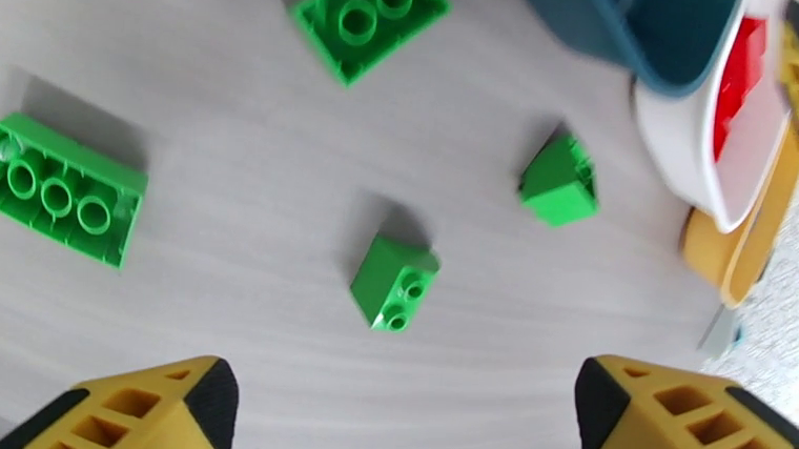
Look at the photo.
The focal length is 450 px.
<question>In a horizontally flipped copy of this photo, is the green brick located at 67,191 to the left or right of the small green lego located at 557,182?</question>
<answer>Right.</answer>
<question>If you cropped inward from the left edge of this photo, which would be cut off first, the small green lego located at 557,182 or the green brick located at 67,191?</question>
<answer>The green brick.</answer>
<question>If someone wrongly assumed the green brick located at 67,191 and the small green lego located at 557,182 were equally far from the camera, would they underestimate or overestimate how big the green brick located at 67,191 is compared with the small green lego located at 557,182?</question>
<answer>Overestimate.</answer>
